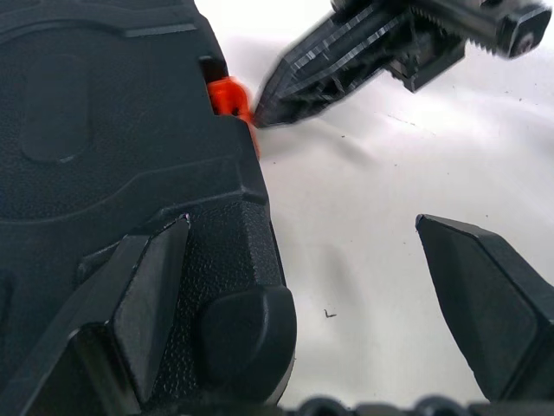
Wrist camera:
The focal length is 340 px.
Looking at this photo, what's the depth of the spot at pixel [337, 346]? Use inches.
5.5in.
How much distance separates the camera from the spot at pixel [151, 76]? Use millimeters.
139mm.
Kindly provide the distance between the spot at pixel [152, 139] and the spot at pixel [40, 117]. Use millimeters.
45mm.
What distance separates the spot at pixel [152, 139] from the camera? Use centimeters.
12.2cm.
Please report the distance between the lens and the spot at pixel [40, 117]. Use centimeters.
12.5cm.
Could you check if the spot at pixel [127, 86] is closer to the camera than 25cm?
Yes.
